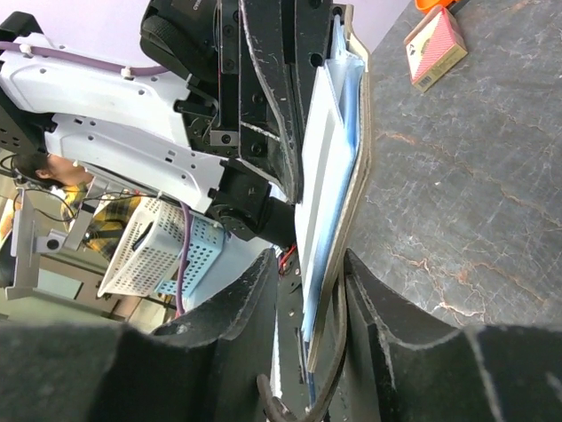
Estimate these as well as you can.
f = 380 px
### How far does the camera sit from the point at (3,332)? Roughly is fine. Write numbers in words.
Four centimetres

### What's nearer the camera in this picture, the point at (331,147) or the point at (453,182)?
The point at (331,147)

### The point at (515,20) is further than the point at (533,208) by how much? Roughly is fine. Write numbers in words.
Ten centimetres

